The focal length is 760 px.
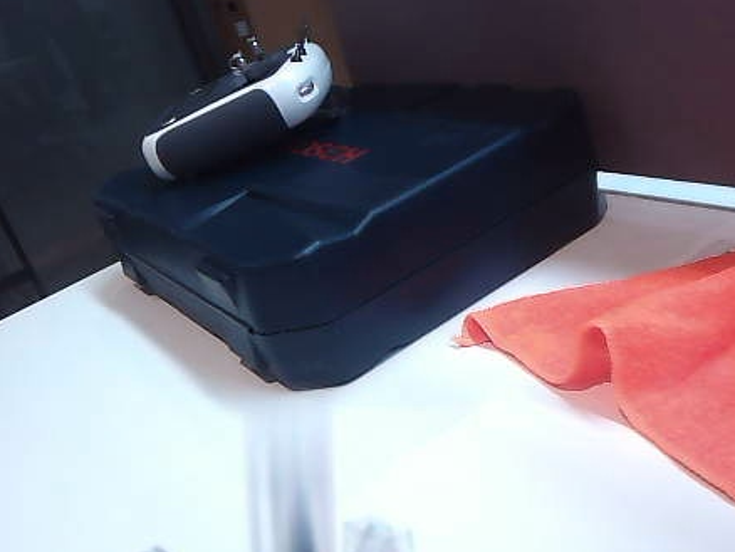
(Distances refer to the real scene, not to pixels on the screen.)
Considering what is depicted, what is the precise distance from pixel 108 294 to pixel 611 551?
0.54 m

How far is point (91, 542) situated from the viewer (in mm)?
388

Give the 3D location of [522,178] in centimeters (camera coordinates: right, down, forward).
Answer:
(9.9, -6.2, 49.6)

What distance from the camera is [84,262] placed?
2.58m

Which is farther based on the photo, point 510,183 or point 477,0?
point 477,0

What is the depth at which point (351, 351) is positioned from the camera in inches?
17.62

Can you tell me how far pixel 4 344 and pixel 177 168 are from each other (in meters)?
0.24

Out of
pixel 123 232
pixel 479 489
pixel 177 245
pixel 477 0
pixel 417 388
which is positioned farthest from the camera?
pixel 123 232

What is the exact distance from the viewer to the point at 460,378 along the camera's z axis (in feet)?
1.40

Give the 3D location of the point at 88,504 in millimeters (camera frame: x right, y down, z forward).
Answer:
(-157, 128, 419)

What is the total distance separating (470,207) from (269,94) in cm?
18.7

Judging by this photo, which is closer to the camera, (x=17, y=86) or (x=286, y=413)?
(x=286, y=413)

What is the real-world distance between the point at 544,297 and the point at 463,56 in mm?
250

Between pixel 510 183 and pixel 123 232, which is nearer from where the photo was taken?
pixel 510 183

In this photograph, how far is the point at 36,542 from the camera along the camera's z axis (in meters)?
0.40

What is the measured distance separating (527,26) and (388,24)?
15.4 cm

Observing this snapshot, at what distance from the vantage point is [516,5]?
0.55 m

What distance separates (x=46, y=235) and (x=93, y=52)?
62.4 centimetres

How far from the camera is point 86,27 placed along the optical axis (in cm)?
249.3

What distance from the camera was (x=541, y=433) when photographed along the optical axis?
368 mm

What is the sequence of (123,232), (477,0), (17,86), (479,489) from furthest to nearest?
(17,86) > (123,232) > (477,0) > (479,489)

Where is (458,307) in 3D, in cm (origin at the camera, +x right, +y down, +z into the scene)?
(5.8, 2.0, 49.0)

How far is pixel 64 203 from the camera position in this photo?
2.51m
